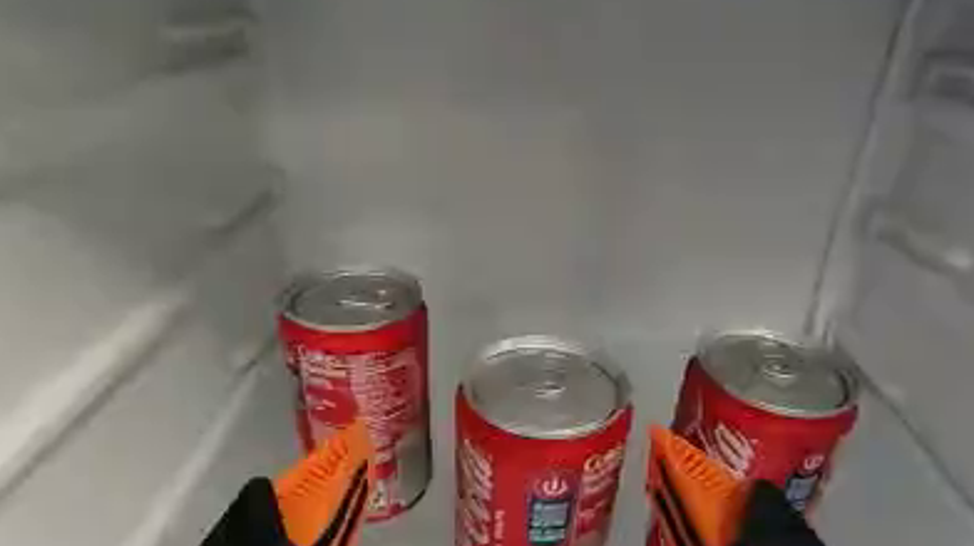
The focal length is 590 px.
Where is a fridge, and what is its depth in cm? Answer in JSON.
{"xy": [644, 35], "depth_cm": 33.7}
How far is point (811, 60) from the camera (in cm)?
34.2
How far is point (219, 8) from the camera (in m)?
0.298
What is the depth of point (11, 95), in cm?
18.0
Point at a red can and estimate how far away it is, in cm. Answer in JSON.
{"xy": [540, 405], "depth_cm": 18.4}
